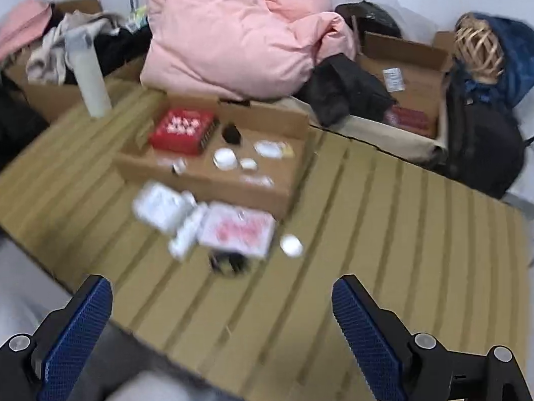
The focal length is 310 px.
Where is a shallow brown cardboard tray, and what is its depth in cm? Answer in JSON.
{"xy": [139, 163], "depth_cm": 51.0}
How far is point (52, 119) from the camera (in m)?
0.992
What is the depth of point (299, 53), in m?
0.612
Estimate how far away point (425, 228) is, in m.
0.462
